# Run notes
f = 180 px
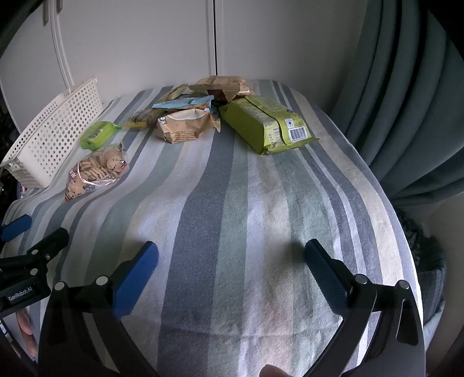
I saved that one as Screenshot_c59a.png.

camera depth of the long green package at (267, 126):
19.6cm.
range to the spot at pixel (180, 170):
20.5cm.
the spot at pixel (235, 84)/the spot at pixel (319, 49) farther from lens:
The spot at pixel (319, 49).
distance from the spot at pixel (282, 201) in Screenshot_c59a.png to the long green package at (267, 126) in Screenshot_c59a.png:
10.3cm.
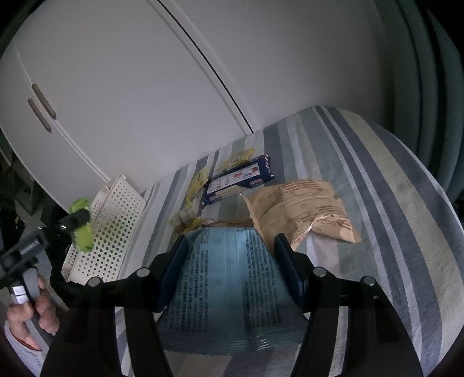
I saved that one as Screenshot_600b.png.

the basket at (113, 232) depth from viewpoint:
31.0cm.
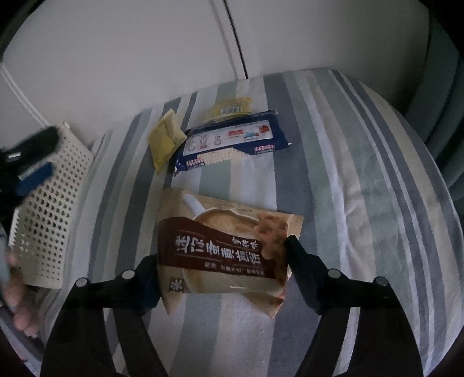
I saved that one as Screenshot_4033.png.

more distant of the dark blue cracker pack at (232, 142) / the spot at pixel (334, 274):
The dark blue cracker pack at (232, 142).
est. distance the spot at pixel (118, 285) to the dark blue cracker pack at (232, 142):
13.5cm.
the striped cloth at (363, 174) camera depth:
12.5cm.
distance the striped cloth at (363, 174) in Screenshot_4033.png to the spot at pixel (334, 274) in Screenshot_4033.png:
10.4cm.
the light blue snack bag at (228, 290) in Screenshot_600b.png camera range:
8.0cm.
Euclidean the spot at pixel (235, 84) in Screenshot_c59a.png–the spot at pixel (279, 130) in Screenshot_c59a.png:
9.1cm.
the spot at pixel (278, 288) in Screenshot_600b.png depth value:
7.8cm.
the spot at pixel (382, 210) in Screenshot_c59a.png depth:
12.5cm.
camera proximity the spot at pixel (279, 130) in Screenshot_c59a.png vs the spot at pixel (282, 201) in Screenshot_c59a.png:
The spot at pixel (282, 201) in Screenshot_c59a.png.
